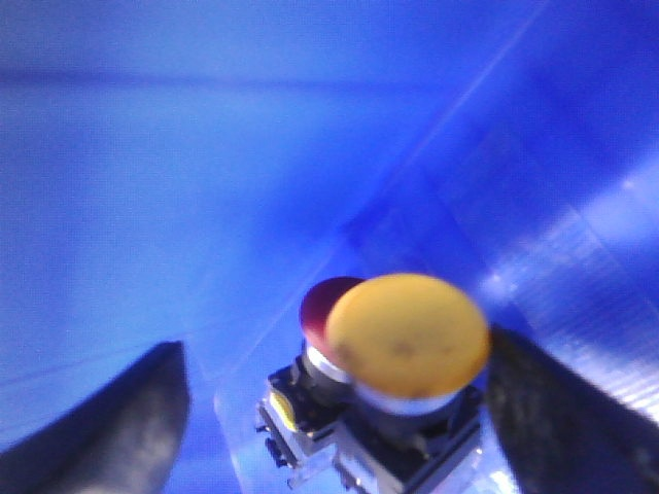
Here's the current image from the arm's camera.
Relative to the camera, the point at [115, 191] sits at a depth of one hundred twenty-three millimetres.
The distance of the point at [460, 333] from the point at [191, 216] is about eighty-one millimetres.
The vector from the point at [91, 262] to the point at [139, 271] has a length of seventeen millimetres.
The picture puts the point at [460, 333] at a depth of one hundred eighteen millimetres.
